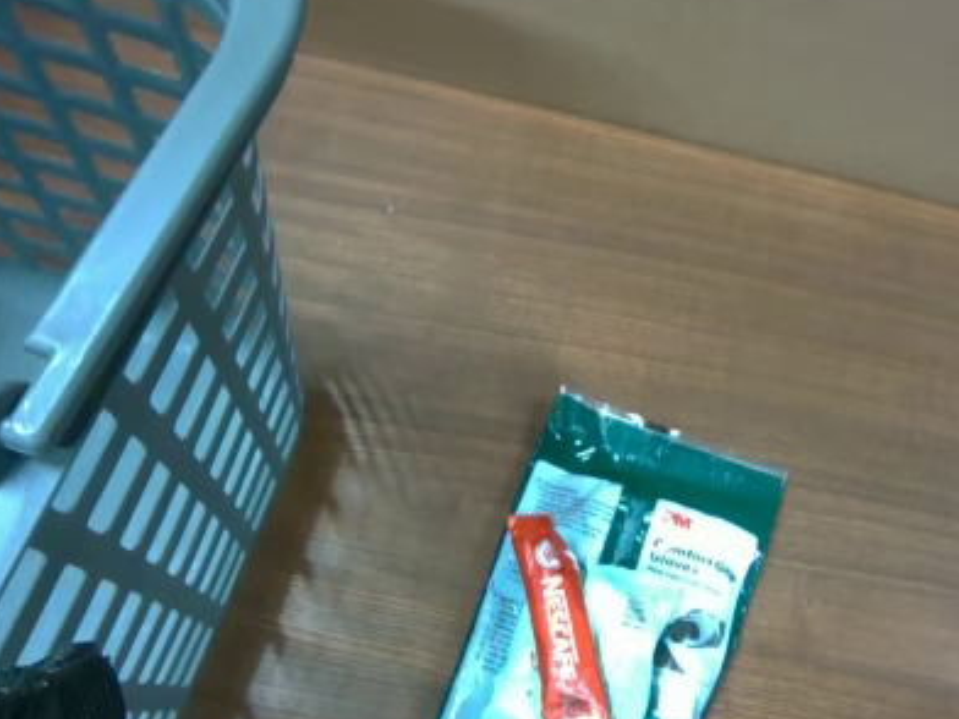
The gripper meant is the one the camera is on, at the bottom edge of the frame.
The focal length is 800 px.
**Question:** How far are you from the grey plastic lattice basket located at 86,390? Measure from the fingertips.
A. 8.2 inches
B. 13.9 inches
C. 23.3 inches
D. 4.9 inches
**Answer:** D. 4.9 inches

